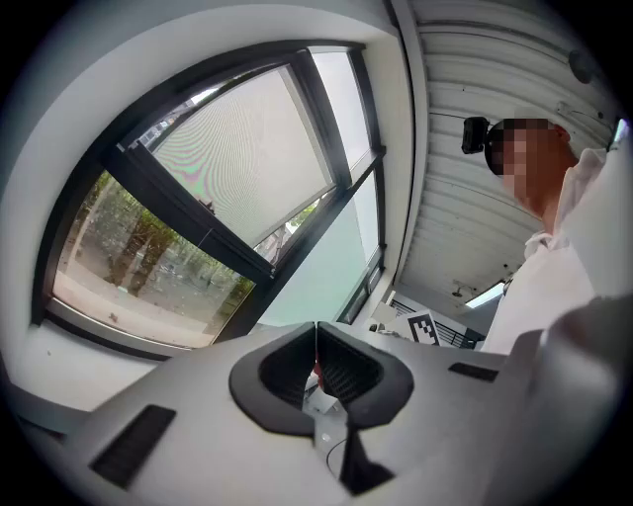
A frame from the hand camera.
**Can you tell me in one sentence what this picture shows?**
A fisheye view past a pair of black gripper jaws shows a person in a light shirt wearing a head-mounted device, with a large dark-framed window to the left.

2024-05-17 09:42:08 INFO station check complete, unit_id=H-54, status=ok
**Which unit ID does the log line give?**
The log line gives the unit ID as H-54.

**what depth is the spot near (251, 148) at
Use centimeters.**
64.3

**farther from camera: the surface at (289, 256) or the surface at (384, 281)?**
surface at (384, 281)

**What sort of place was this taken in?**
It was taken indoors, in a room with pale walls, a ribbed ceiling and a large window.

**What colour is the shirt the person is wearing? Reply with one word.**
White

